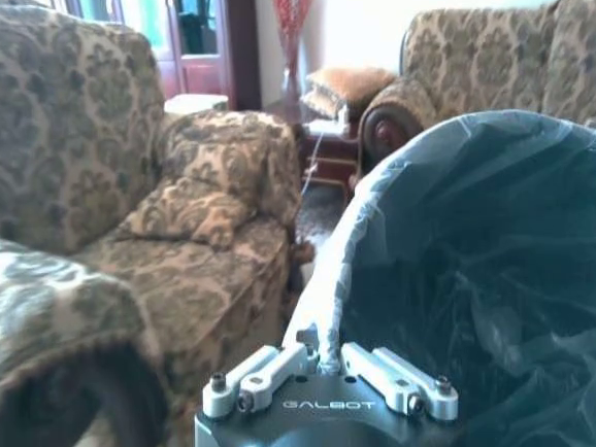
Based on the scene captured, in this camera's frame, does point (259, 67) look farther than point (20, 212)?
Yes

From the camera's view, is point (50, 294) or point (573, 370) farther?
point (50, 294)

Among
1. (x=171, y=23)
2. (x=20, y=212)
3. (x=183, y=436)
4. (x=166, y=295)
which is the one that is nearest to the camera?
(x=183, y=436)

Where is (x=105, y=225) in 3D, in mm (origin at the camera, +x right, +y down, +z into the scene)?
(-667, 4, 1162)

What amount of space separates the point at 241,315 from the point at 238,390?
2.577 feet

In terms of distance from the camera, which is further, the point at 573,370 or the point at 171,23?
the point at 171,23

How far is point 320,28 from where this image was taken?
7.955 feet

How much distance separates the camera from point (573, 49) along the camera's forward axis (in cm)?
169.5

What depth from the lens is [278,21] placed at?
7.500 feet

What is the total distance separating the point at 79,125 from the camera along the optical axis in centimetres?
110.6

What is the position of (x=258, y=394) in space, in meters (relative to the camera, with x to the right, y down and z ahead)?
(-0.015, 0.048, 0.125)

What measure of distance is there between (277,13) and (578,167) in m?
2.341

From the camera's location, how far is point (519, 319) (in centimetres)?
24.9

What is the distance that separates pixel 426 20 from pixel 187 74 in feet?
5.415

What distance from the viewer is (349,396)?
127mm

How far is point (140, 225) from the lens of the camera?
44.02 inches

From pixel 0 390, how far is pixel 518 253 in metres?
0.578

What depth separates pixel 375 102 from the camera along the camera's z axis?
157.6 cm

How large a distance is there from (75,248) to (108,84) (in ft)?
1.503

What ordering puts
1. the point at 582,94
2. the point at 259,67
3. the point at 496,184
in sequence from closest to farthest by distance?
the point at 496,184, the point at 582,94, the point at 259,67

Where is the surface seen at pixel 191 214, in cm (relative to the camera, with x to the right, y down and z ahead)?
(-33.9, -2.2, 106.5)

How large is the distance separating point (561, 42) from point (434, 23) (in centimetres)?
63.6

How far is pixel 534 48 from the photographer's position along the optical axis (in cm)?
175.8
